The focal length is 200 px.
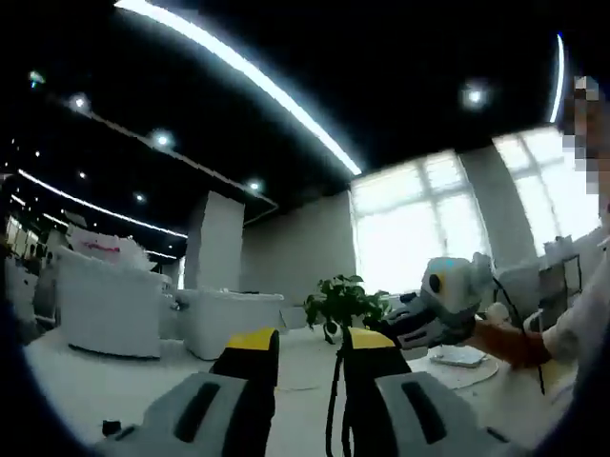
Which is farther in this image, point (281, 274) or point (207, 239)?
point (281, 274)

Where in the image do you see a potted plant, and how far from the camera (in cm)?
(342, 302), 85.2 cm

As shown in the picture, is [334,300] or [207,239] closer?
[334,300]

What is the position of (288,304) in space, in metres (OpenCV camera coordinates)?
(-0.402, 1.224, 3.231)

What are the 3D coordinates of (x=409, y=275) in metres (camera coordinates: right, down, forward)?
(1.205, 0.544, 2.249)

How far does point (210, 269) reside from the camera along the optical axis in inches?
102.04

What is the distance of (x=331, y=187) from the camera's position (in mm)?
3353

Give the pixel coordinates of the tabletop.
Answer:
(87,385)

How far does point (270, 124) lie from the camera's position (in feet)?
7.163

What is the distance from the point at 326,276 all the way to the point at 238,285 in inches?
53.72

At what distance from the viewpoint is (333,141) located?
6.645 ft

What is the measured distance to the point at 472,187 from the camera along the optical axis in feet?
6.354

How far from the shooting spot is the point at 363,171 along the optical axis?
2.993m

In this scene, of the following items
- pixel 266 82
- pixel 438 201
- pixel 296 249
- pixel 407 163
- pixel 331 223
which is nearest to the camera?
pixel 266 82

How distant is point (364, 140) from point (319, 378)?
2707 mm

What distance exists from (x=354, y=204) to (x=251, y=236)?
2546 mm

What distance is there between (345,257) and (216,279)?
6.227 feet

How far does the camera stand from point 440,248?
82.16 inches

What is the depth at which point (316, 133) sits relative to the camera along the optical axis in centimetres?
190.6
